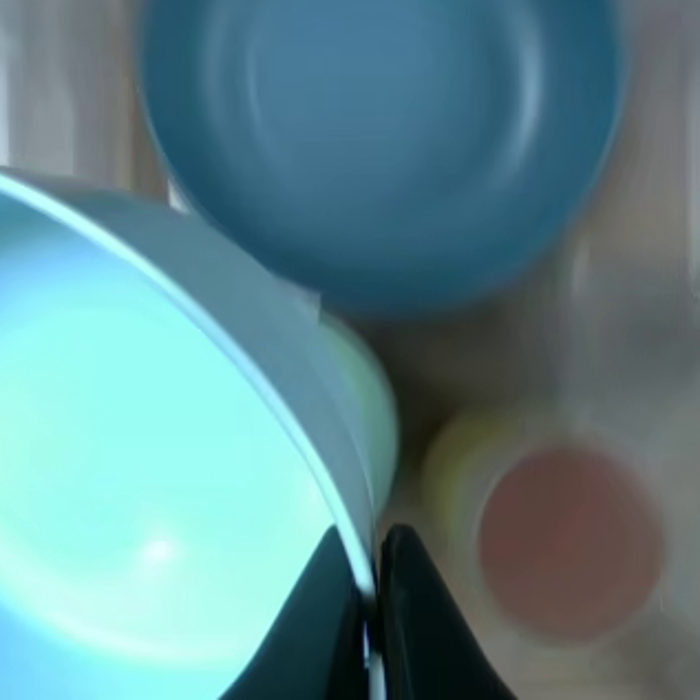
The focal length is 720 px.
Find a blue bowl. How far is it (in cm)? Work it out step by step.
Position in the image: (380, 58)
Edge pixels: (149, 111), (619, 111)
Span in pixels = 619 − 149 = 470 px
True span ≈ 20.7 cm
Depth = focal length × true span ÷ span in pixels = 720 × 20.7 ÷ 470 = 31.7 cm
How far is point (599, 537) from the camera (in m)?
0.264
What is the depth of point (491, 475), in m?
0.265
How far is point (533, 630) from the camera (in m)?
0.253
